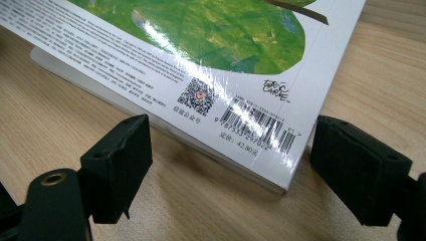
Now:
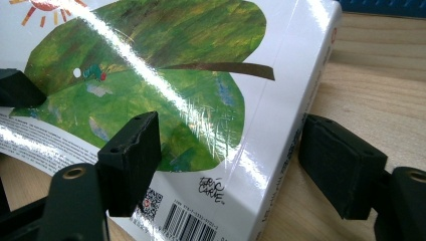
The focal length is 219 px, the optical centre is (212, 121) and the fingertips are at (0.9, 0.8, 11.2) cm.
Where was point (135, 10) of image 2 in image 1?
out of view
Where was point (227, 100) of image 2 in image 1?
[290, 29]
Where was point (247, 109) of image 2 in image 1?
[307, 38]
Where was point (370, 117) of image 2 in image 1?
[389, 65]
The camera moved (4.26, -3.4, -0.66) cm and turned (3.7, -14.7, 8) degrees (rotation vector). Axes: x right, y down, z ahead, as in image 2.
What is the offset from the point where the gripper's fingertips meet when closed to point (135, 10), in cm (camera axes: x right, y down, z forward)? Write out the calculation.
In image 1: out of view, so can't triangulate
Depth ≈ 11.5 cm
Right of the camera = (x − centre x) × depth / focal length = (135 − 212) × 11.5 / 219 = -4.0 cm
Down from the camera = (y − centre y) × depth / focal length = (10 − 121) × 11.5 / 219 = -5.8 cm
Offset = (right, down, depth) − fingertips = (-4.0, -5.8, 11.5) − (0.9, 0.8, 11.2) = (-4.9, -6.6, 0.3) cm
Between the fingers? no
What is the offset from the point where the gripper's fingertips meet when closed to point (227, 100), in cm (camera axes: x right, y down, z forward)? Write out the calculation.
In image 1: (290, 29)
Lens distortion: small
Without the rotation = (290, 29) rotated by (-3.7, 14.7, -8) degrees = (343, 20)
Shift in x = 343 − 227 = 116 px
Pixels from centre = 343 − 212 = 131 px
Depth = (focal length × move right − pixels from centre × move ahead) / shift = (219 × 4.26 − 131 × (-0.66)) / 116 = (932.94 − (-86.46)) / 116 = 1019.4 / 116 = 8.8 cm
Right of the camera = (x − centre x) × depth / focal length = (227 − 212) × 8.8 / 219 = 0.6 cm
Down from the camera = (y − centre y) × depth / focal length = (100 − 121) × 8.8 / 219 = -0.8 cm
Offset = (right, down, depth) − fingertips = (0.6, -0.8, 8.8) − (0.9, 0.8, 11.2) = (-0.3, -1.6, -2.4) cm
Between the fingers? no
